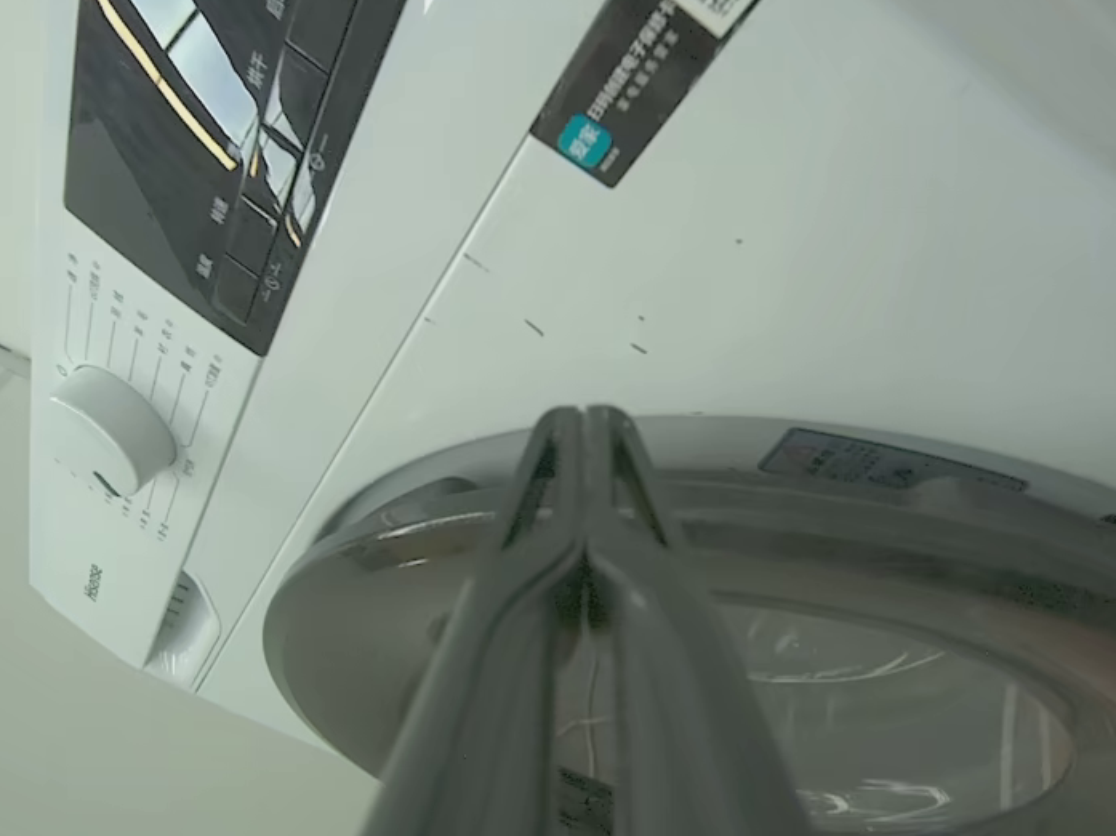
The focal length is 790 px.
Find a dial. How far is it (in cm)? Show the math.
Position in the image: (111, 438)
Edge pixels: (58, 386), (150, 478)
Apparent size = sqrt((150 - 58)^2 + (478 - 386)^2) = 130 px
Physical size ≈ 5.3 cm
Distance = focal length * physical size / apparent size = 790 * 5.3 / 130 = 32.2 cm
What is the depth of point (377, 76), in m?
0.203
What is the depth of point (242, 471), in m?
0.331
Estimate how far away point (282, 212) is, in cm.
24.0
